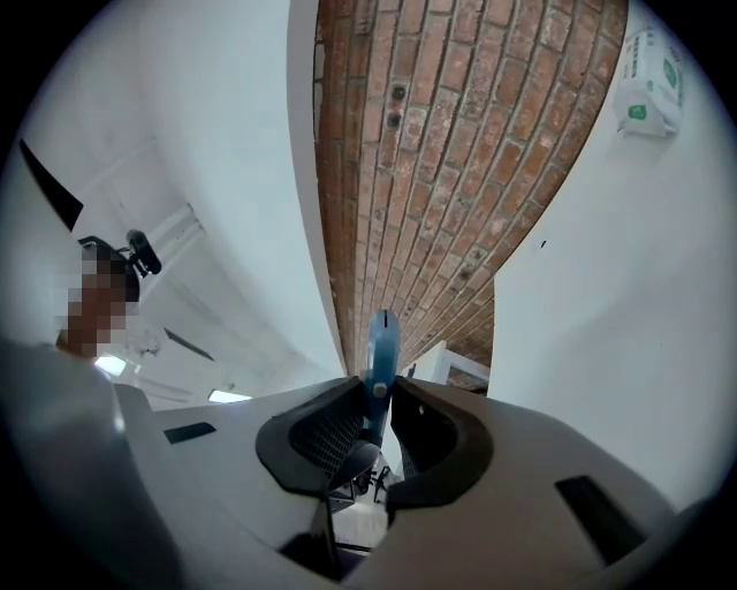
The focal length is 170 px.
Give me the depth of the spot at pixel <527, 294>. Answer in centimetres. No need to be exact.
30 centimetres
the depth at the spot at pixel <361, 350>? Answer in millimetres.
1789 millimetres
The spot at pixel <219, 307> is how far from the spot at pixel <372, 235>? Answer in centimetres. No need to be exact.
240 centimetres
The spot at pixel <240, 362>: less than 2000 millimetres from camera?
no
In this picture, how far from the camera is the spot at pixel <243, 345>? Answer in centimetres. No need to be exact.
251 centimetres
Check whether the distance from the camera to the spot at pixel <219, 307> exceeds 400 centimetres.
no
